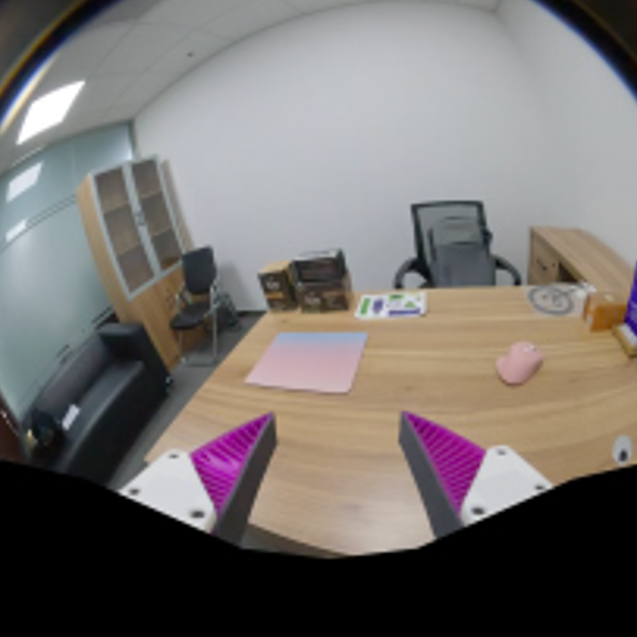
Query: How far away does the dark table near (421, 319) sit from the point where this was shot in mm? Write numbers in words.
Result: dark table not visible
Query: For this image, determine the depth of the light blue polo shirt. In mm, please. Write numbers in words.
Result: not in the image
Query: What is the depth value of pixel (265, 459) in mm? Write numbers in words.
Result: one hundred twenty-nine millimetres
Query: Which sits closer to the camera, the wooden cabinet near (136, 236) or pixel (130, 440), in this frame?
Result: pixel (130, 440)
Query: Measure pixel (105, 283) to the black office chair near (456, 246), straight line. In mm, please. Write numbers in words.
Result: two thousand four hundred seventy-one millimetres
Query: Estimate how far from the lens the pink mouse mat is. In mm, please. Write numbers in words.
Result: six hundred thirty-nine millimetres
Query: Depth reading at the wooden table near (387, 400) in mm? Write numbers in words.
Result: four hundred eighty-five millimetres
